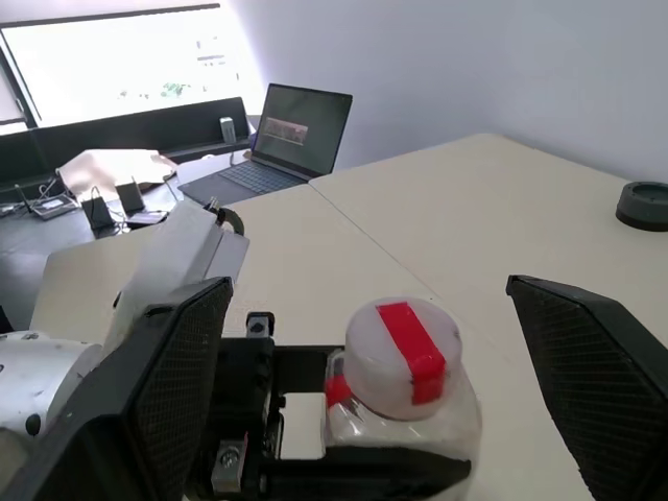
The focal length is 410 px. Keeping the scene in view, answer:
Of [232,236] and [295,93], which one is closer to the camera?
[232,236]

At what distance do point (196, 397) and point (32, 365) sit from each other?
12.7cm

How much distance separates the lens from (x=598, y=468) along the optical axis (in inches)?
2.73

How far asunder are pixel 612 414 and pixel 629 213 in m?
0.541

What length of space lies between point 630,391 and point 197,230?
117 millimetres

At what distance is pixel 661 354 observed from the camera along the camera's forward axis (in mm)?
64

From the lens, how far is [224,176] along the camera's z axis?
106.3cm

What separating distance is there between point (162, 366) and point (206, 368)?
0.020 metres

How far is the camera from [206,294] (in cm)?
8.9

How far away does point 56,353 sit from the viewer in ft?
0.554

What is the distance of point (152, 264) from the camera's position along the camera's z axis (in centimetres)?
12.5

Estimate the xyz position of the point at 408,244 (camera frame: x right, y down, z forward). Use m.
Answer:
(0.098, -0.009, 0.508)

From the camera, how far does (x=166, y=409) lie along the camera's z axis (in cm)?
6.6

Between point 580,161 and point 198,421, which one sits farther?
point 580,161

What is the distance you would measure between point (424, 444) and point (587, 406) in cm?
5.8

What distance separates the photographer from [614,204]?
0.548 m

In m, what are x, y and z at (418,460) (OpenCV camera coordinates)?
(0.026, 0.061, 0.119)

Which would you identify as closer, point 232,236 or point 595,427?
point 595,427

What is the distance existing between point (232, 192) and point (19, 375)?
861 millimetres

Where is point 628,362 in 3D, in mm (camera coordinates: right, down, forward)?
(47, 17, 64)

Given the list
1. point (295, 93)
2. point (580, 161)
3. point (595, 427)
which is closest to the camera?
point (595, 427)

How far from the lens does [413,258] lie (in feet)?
1.574

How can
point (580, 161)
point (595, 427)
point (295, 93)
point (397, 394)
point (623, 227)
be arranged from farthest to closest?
point (295, 93) > point (580, 161) > point (623, 227) > point (397, 394) > point (595, 427)
